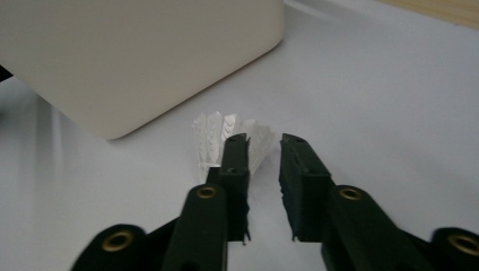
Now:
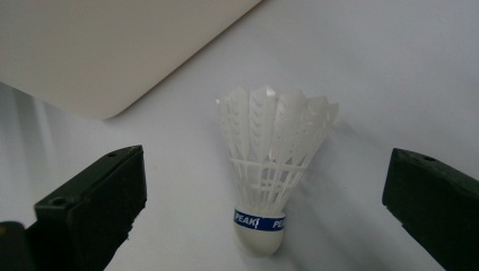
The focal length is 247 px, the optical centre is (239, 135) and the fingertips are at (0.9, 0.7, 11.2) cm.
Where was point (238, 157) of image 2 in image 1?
[201, 161]
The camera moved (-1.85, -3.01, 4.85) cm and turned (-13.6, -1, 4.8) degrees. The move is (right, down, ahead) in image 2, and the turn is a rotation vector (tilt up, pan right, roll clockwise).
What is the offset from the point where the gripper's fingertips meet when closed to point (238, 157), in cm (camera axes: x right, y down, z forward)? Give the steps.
Same point in image 1: (201, 161)
Lens distortion: small
Corrected for the turn = (201, 161) rotated by (13.6, 1, -4.8) degrees = (205, 105)
Shift in y = 105 - 157 = -52 px
Pixels from centre = 105 - 135 = -30 px
Depth = (focal length * move down - pixels from centre * move ahead) / shift = (247 * (-3.01) - (-30) * 4.85) / (-52) = (-743.47 - (-145.5)) / (-52) = -597.97 / (-52) = 11.5 cm
Right of the camera = (x - centre x) * depth / focal length = (238 - 239) * 11.5 / 247 = 0.0 cm
Down from the camera = (y - centre y) * depth / focal length = (157 - 135) * 11.5 / 247 = 1.0 cm
From the fingertips = (right, down, depth) - fingertips = (0.0, 1.0, 11.5) - (0.9, 0.7, 11.2) = (-0.9, 0.3, 0.3) cm
Between the fingers? yes
